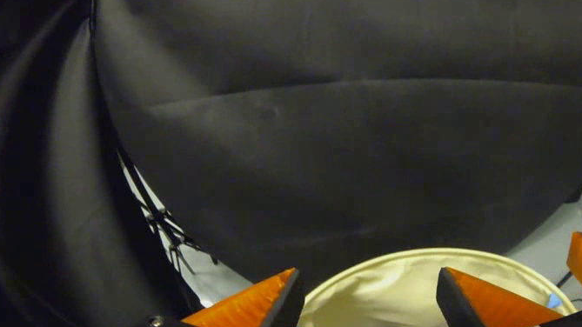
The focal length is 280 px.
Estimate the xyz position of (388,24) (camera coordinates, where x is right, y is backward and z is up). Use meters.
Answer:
(0.147, -0.387, 0.263)

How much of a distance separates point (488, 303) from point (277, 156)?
18.24 inches

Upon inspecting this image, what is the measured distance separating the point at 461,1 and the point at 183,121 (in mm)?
563

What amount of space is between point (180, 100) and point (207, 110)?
5.8 centimetres

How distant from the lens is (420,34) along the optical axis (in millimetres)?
389

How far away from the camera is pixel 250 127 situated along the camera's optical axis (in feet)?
1.631

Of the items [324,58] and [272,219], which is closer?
[324,58]

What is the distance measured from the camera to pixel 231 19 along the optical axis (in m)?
0.396

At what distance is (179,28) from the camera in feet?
1.319

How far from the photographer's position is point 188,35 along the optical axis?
0.410m

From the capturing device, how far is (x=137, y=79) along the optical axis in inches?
17.67

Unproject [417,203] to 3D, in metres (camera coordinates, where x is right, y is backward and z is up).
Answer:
(0.287, -0.588, -0.110)

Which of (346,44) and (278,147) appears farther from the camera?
(278,147)

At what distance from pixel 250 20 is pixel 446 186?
1.831 feet

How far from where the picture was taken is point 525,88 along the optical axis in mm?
384

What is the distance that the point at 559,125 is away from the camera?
0.420 metres

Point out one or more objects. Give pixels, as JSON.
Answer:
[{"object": "cream laundry hamper", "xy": [368, 270]}]
